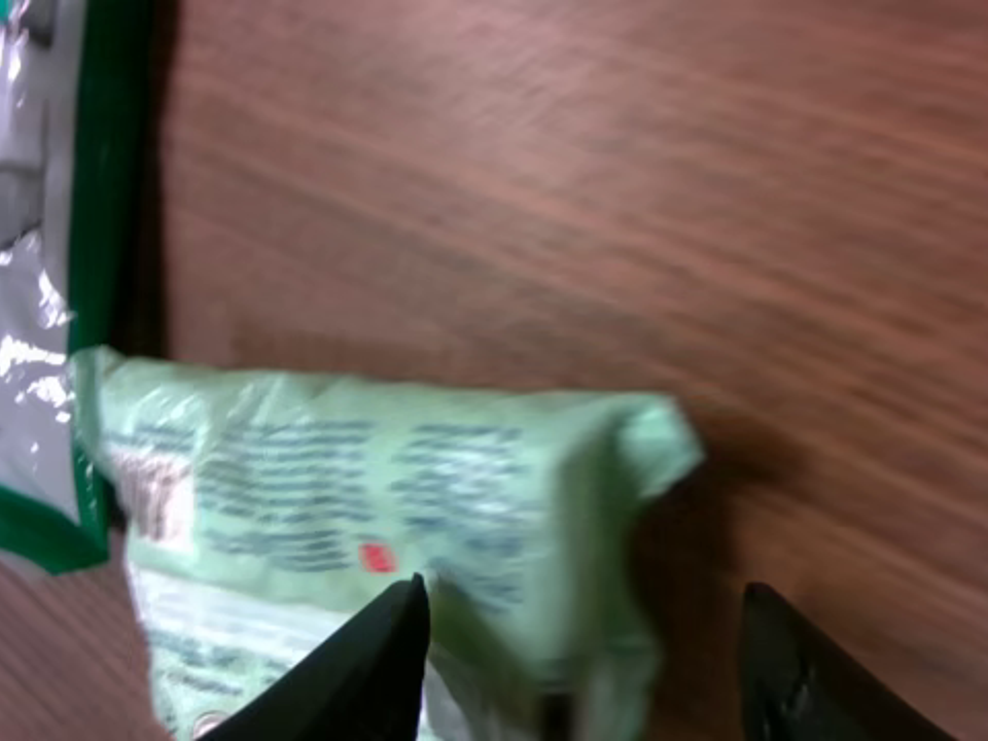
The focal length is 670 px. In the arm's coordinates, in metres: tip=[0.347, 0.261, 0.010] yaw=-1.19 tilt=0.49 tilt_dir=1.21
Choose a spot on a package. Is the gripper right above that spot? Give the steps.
Package: at (38, 60)
Going straight down, the gripper lands at: (580, 613)
Gap right in the picture: about -0.118 m
Gap up in the picture: about 0.091 m
Picture right, in the arm's axes = (cos(yaw), sin(yaw)) = (cos(-1.19), sin(-1.19)) = (0.372, -0.928)
Picture up, in the arm's axes = (-sin(yaw), cos(yaw)) = (0.928, 0.372)
Move = gap right * picture right + gap up * picture up = -0.118 * (0.372, -0.928) + 0.091 * (0.928, 0.372) = (0.041, 0.143) m
Target = tip + move = (0.347, 0.261) + (0.041, 0.143) = (0.388, 0.404) m
Distance to move = sqrt(0.041^2 + 0.143^2) = 0.149 m
Lined up (within 0.02 m)? 0.149 >= 0.02, so no
